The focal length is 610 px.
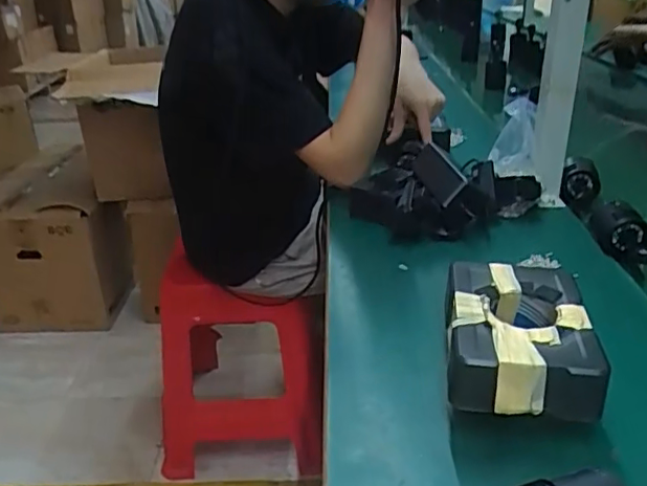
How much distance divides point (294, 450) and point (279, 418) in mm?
92

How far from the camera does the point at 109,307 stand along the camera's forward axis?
6.742 ft

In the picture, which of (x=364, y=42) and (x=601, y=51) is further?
(x=601, y=51)

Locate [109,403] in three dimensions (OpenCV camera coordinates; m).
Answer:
(-0.600, 0.450, 1.714)

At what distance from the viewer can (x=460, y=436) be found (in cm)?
48.6

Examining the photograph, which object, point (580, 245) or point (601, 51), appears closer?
point (580, 245)

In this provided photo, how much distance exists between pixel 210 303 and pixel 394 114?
55.6 cm

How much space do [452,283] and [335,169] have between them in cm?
51.5

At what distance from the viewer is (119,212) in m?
2.084

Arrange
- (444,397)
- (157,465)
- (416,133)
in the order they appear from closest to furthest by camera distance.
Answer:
(444,397), (416,133), (157,465)

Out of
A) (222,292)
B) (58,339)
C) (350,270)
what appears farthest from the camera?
(58,339)

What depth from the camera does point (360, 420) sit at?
20.43 inches

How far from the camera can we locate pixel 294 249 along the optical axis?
115.9 centimetres

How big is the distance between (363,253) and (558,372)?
15.19 inches

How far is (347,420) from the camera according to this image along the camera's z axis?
0.520 m

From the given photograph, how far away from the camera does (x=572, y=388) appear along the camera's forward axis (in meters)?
0.457

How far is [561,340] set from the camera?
482 millimetres

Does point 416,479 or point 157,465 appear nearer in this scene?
point 416,479

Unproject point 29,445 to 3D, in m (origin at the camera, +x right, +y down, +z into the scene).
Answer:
(-0.805, 0.555, 1.678)

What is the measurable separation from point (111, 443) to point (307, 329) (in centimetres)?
68.7

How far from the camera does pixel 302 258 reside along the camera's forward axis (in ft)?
3.825

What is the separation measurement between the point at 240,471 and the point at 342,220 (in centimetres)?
85.5

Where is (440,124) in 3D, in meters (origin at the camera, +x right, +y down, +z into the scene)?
(0.226, -0.230, 1.183)
